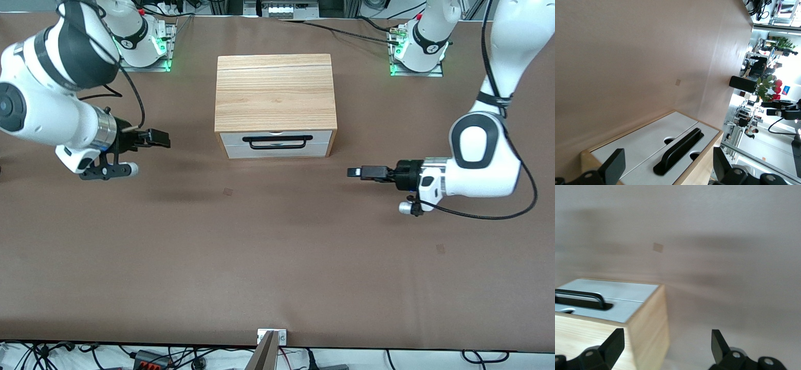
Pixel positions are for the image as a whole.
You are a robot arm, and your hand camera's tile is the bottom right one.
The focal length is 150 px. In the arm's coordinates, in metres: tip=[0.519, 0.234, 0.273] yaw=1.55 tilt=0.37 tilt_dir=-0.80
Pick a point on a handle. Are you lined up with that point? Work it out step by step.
Handle: pixel (580, 293)
Where the gripper would land: (700, 263)
Gap right in the picture ≈ -0.274 m
Gap up in the picture ≈ -0.051 m
Picture right, in the arm's axes = (cos(yaw), sin(yaw)) = (cos(1.55), sin(1.55)) = (0.021, 1.000)
Picture up, in the arm's axes = (-sin(yaw), cos(yaw)) = (-1.000, 0.021)
Move = gap right * picture right + gap up * picture up = -0.274 * (0.021, 1.000) + (-0.051) * (-1.000, 0.021) = (0.045, -0.275) m
Goal = tip + move = (0.519, 0.234) + (0.045, -0.275) = (0.564, -0.041) m
Length of the move = sqrt(0.045^2 + (-0.275)^2) = 0.279 m
Lined up (within 0.02 m)? 0.279 >= 0.02, so no
